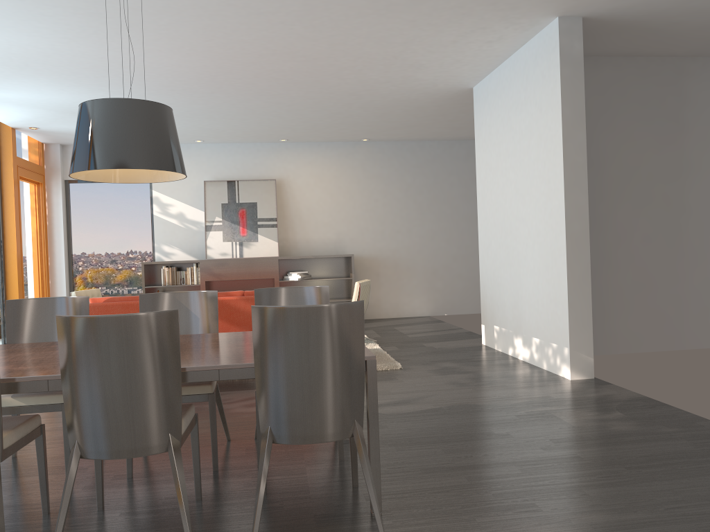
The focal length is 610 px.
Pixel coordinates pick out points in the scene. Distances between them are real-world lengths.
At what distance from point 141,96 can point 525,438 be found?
5.94 m

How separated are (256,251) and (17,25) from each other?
563 centimetres

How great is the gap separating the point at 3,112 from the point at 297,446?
6583 mm

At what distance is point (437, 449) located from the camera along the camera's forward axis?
3.61 m

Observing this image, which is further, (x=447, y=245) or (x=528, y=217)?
(x=447, y=245)

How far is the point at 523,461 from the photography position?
132 inches

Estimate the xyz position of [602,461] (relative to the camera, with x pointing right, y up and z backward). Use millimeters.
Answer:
(1325, -1079, -3296)

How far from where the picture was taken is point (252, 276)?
32.6ft

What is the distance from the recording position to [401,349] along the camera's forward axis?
736 cm

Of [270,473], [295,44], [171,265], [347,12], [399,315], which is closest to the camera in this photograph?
[270,473]

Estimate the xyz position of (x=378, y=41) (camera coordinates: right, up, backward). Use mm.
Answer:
(224, 2055, -5770)

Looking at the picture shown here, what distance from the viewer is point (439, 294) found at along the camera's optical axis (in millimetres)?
11068

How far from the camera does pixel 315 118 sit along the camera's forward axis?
8.91 metres

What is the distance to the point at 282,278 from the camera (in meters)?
10.5

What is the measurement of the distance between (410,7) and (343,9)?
541 millimetres

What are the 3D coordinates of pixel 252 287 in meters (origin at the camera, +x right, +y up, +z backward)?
(-1.67, -0.43, -9.95)

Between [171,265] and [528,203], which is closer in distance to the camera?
[528,203]

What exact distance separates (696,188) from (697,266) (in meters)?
0.84

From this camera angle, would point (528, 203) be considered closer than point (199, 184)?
Yes

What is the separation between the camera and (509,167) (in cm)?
650

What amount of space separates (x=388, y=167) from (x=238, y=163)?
2.63 meters

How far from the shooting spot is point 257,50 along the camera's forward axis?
5873mm

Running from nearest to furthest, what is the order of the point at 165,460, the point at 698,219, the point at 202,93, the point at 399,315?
the point at 165,460 < the point at 698,219 < the point at 202,93 < the point at 399,315
